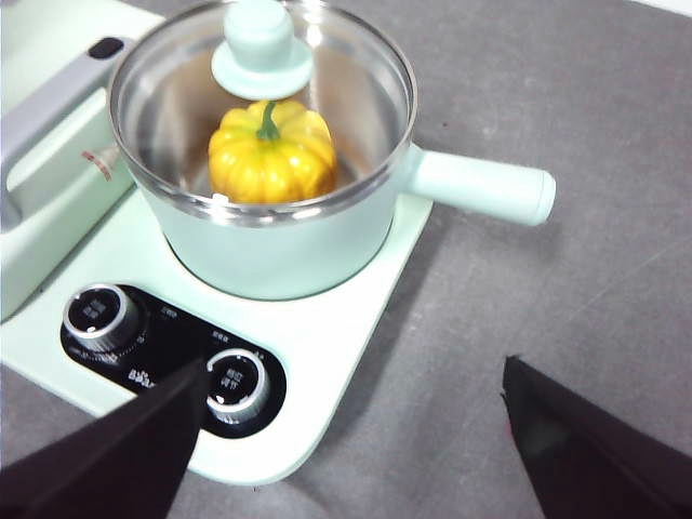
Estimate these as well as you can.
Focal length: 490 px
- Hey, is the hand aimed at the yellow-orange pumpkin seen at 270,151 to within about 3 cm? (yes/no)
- no
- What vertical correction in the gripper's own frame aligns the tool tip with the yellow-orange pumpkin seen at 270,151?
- The up/down move of the end effector in its own frame that lines it up with the yellow-orange pumpkin seen at 270,151 is 0.03 m up.
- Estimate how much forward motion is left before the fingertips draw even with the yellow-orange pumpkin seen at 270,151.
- In the pointing direction, the distance still to close between the jaws and the yellow-orange pumpkin seen at 270,151 is 0.18 m.
